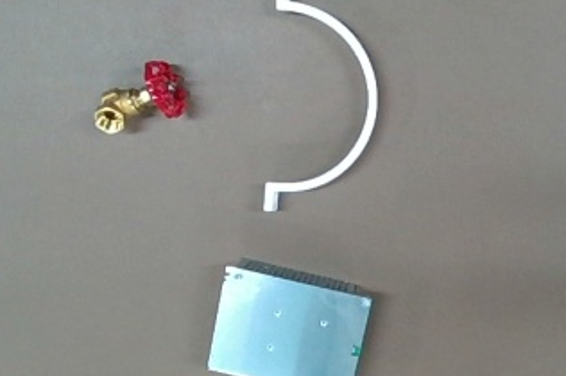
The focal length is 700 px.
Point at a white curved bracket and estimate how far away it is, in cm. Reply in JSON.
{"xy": [273, 188], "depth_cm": 60.7}
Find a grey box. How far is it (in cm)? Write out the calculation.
Pixel: (289, 326)
Opposite edges: (218, 312), (363, 345)
Apparent span = √((363 - 218)² + (345 - 312)²) = 149 px
True span ≈ 13.1 cm
Depth = focal length × true span / apparent span = 700 × 13.1 / 149 = 61.5 cm
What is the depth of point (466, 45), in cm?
59.9
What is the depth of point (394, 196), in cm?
62.3
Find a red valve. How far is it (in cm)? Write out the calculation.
Pixel: (162, 79)
Opposite edges: (155, 61), (177, 116)
Apparent span = √((177 - 155)² + (116 - 61)²) = 59 px
True span ≈ 4.9 cm
Depth = focal length × true span / apparent span = 700 × 4.9 / 59 = 58.1 cm
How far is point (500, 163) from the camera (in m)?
0.614
